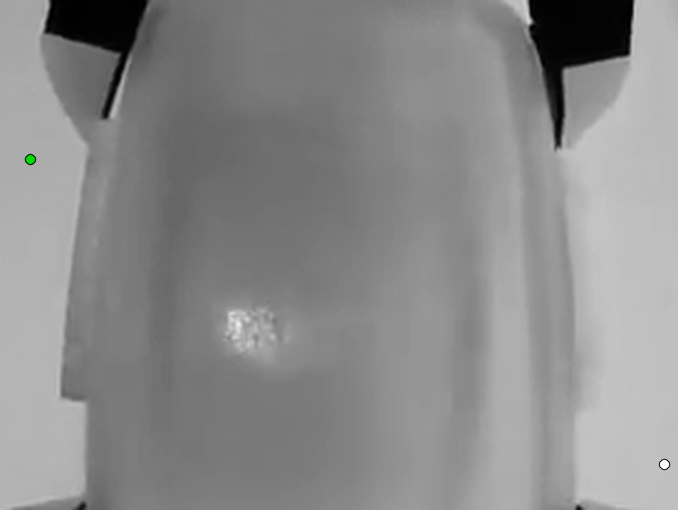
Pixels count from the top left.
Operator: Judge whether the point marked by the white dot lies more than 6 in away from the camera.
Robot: yes
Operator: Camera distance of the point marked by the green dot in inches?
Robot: 6.9
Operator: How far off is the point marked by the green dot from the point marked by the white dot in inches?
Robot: 11.4
